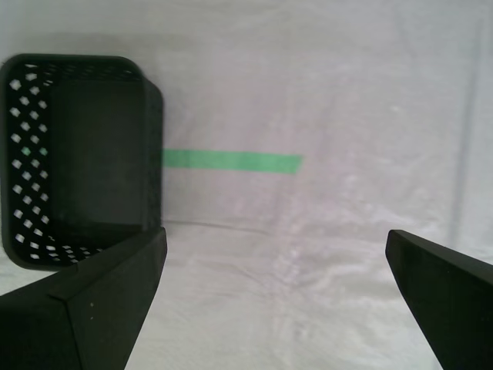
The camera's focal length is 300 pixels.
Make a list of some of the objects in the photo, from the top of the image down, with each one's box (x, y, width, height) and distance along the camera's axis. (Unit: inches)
black plastic basket: [0, 54, 163, 216]; 12.3 in
green tape strip: [163, 150, 139, 24]; 12.2 in

